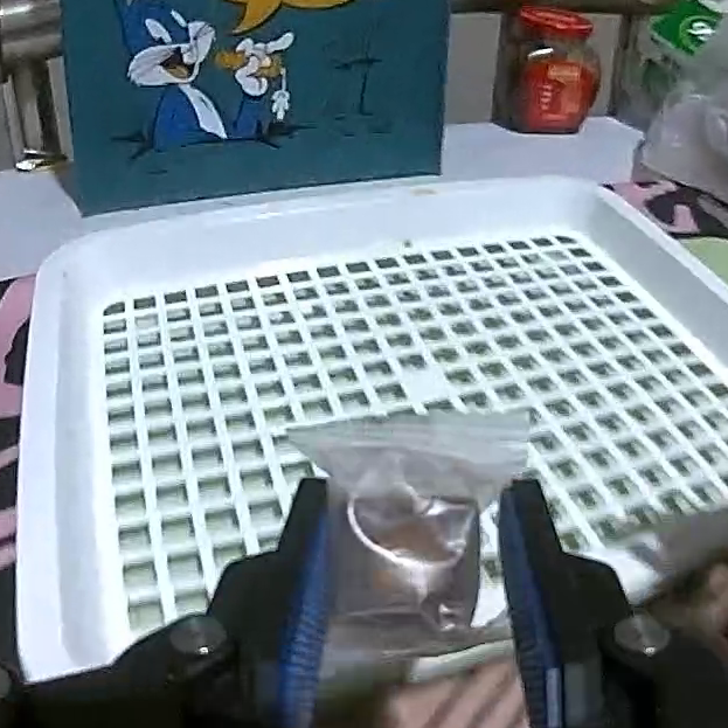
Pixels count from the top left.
Q: If the red-lidded jar were slid straight up to the top edge of the photo, would it still be in the left half?
A: no
Q: If the right half of the photo were blacked out, could you still see the red-lidded jar?
A: no
